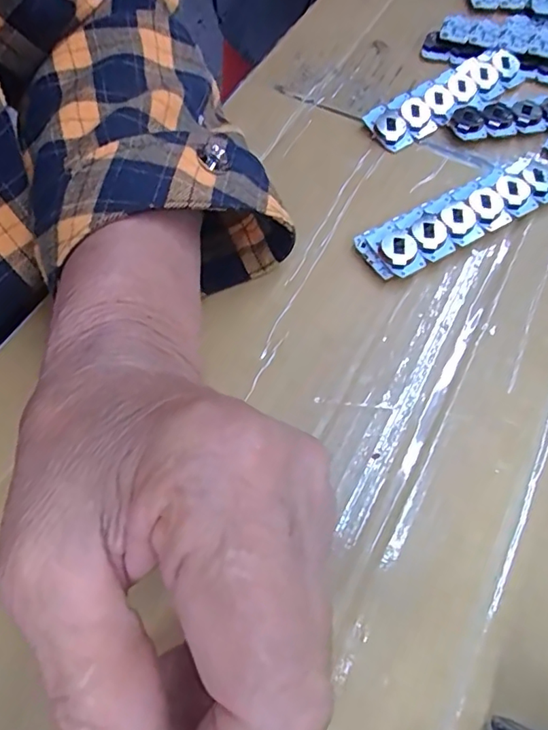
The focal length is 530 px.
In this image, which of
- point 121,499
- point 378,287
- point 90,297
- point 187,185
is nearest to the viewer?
point 121,499

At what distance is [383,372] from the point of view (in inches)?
9.17

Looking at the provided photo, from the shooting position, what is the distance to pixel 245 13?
75.0 cm

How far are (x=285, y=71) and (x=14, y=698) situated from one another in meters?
0.346

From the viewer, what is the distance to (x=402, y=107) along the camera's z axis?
0.298m

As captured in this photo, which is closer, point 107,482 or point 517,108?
point 107,482

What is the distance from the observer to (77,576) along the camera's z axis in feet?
0.379

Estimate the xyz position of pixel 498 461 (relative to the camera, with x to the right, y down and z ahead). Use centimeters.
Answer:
(9.1, 3.9, 21.4)

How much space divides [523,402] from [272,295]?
12.1 centimetres

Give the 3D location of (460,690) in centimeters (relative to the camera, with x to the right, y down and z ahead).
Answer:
(6.3, 11.0, 18.1)

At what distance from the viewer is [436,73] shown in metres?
0.320

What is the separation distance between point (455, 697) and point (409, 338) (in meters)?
0.138

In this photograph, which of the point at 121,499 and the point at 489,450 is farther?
the point at 489,450

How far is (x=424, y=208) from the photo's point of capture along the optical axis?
26.4 centimetres

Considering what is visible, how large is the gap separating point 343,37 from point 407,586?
0.326 meters

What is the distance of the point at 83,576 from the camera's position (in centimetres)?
11.6

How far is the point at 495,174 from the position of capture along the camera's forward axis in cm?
27.7

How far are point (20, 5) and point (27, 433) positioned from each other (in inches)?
7.27

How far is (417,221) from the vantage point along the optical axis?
25.8 centimetres

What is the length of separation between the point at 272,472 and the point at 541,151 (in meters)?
0.274

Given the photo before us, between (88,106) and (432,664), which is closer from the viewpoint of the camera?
(432,664)

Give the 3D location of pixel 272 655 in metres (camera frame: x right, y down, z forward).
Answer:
(0.000, 0.051, 0.095)

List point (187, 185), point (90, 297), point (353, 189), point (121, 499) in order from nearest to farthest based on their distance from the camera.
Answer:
point (121, 499) < point (90, 297) < point (187, 185) < point (353, 189)
